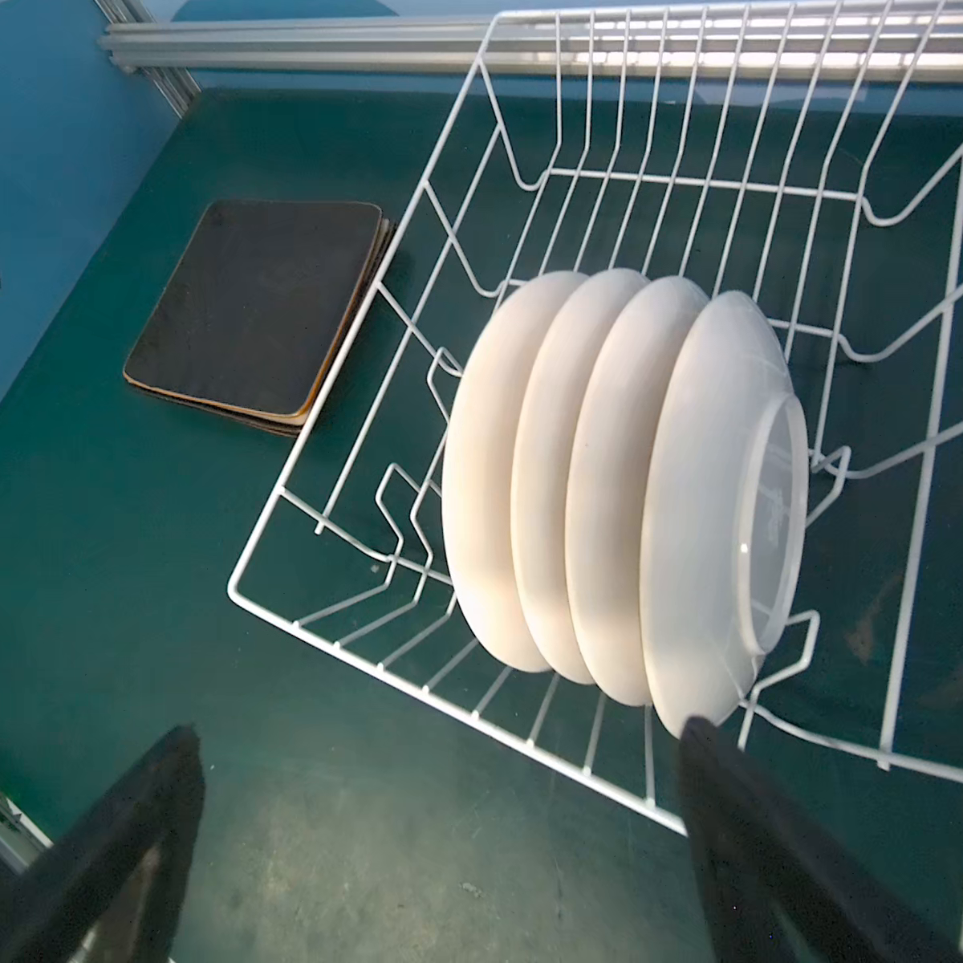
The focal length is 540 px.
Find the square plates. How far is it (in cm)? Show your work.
Position in the image: (257, 316)
Edge pixels: (211, 410), (307, 200)
Size in pixels = sqrt((307 - 211)^2 + (410 - 200)^2) = 231 px
Physical size: about 20.8 cm
Depth = focal length * physical size / size in pixels = 540 * 20.8 / 231 = 48.6 cm
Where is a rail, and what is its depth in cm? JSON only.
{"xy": [318, 46], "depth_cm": 54.8}
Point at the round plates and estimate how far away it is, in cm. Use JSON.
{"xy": [610, 492], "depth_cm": 20.5}
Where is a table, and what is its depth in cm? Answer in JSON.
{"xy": [119, 584], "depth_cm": 46.7}
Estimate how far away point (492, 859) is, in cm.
31.9
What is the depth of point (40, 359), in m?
0.609
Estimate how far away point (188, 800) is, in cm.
9.1
